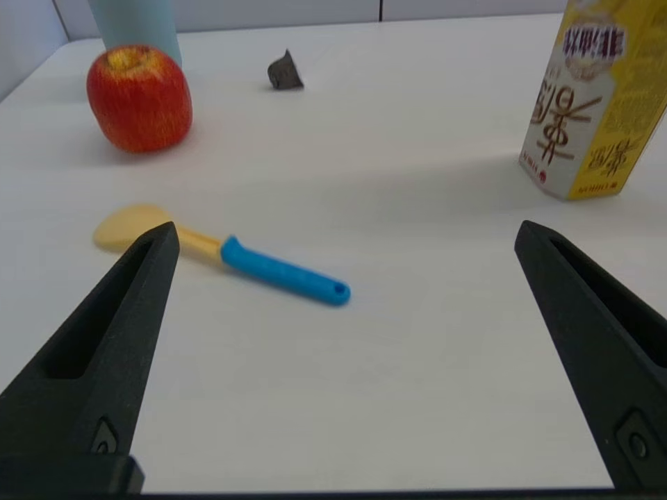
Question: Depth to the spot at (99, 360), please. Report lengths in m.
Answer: 0.074 m

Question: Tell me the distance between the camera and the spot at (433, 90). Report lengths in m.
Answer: 0.433 m

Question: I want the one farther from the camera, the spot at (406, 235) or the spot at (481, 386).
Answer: the spot at (406, 235)

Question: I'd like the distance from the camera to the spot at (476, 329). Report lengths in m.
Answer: 0.230 m

